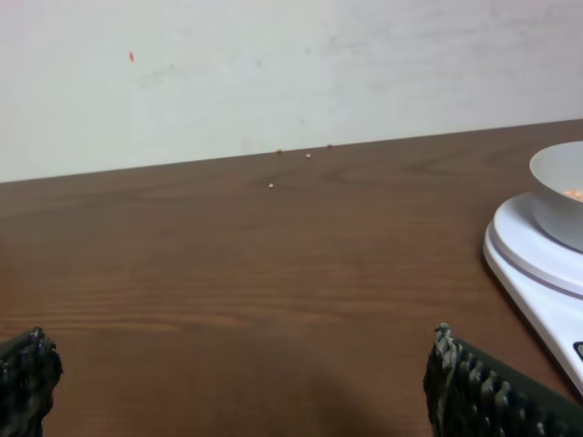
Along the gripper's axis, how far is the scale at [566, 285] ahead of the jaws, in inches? The scale at [566, 285]: 5.7 inches.
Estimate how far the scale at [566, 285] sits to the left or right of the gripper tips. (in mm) 217 millimetres to the right, roughly.
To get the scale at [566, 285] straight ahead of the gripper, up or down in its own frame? Move the gripper down.
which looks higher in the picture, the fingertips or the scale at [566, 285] In the picture, the scale at [566, 285] appears higher than the fingertips.
